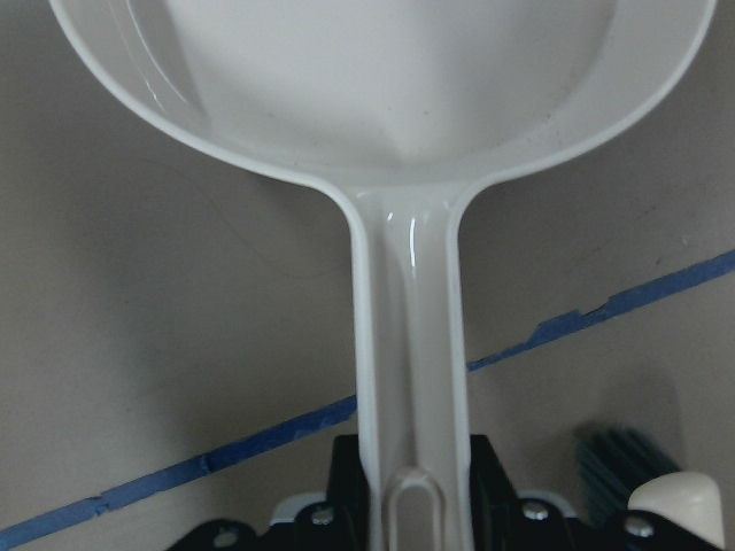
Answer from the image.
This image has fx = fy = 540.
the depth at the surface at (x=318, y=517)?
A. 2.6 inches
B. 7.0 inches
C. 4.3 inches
C
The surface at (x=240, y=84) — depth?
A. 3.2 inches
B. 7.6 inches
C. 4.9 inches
B
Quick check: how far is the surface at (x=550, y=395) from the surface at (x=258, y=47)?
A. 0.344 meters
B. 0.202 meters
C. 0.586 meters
B
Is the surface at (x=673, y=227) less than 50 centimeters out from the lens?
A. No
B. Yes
B
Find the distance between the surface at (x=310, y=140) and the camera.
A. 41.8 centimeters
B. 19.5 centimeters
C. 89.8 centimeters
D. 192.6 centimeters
B
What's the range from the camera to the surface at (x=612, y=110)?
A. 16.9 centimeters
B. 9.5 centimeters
A
